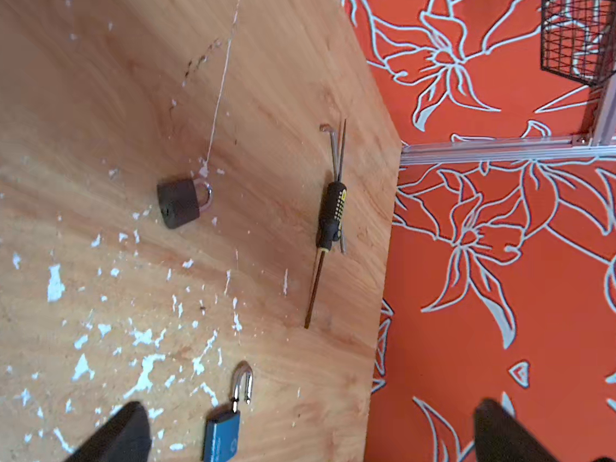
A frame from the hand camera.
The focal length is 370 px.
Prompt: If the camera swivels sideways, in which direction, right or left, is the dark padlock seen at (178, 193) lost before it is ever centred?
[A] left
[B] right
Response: B

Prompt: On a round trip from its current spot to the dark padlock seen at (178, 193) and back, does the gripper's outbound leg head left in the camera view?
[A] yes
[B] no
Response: A

